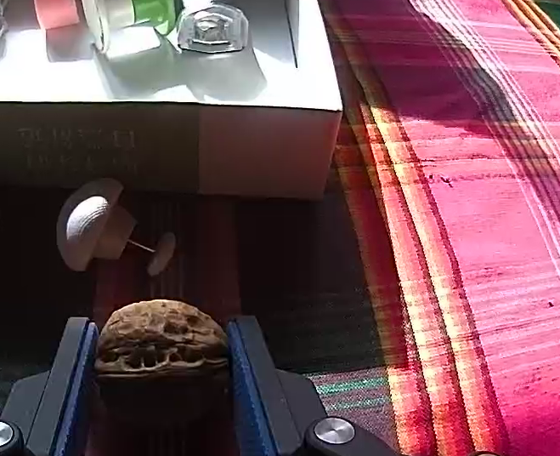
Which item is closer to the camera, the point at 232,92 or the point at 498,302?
the point at 498,302

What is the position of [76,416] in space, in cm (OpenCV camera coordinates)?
(-3.4, 3.3, 8.2)

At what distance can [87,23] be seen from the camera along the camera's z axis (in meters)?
0.191

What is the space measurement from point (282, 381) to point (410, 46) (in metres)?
0.175

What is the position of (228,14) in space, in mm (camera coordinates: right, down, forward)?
(-17, -81, 187)

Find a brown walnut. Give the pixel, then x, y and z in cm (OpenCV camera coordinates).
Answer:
(162,351), at (-2.3, 2.5, 10.3)

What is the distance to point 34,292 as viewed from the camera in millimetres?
130

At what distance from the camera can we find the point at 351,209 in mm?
160

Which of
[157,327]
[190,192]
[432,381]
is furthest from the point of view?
[190,192]

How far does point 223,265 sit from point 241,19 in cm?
10.0

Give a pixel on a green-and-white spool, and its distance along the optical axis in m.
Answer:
(127,7), 0.180 m

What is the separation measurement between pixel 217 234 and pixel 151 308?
0.043 metres

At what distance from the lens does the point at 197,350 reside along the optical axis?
0.343 feet

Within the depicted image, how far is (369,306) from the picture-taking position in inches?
5.54

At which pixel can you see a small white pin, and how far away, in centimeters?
(161,249), 14.3 centimeters

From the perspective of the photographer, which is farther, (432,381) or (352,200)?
(352,200)

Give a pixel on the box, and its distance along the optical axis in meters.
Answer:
[25,143], 0.133 meters

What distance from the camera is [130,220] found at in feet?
0.424

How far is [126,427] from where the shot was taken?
11.3 cm

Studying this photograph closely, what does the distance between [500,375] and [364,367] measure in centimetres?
4.1

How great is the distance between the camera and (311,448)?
3.12 inches
